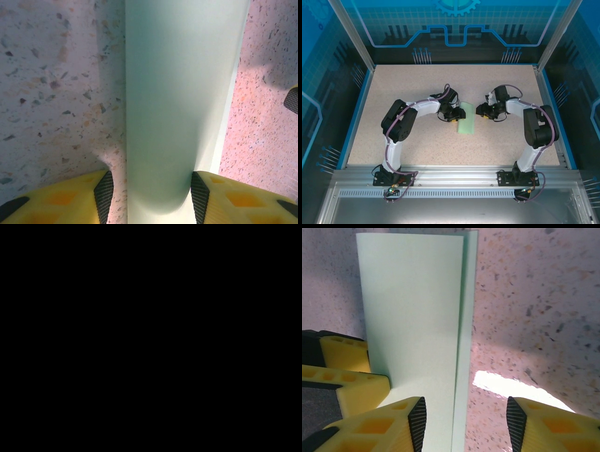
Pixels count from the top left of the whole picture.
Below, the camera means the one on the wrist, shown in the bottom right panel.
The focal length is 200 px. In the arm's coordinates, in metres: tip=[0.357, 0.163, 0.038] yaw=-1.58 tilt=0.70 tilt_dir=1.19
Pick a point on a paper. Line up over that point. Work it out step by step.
Paper: pixel (413, 301)
Going straight down, the gripper lands at: (499, 381)
Error right in the image ≈ -0.057 m
Error up in the image ≈ 0.046 m
Image right, in the arm's axes = (cos(yaw), sin(yaw)) = (cos(-1.58), sin(-1.58)) = (-0.009, -1.000)
Image up, in the arm's axes = (-sin(yaw), cos(yaw)) = (1.000, -0.009)
Move = error right × image right + error up × image up = -0.057 × (-0.009, -1.000) + 0.046 × (1.000, -0.009) = (0.047, 0.057) m
New position = tip + move = (0.357, 0.163) + (0.047, 0.057) = (0.404, 0.220) m
Distance to move = √(0.047² + 0.057²) = 0.074 m
Lined up before the move (within 0.02 m)? 0.074 ≥ 0.02, so no
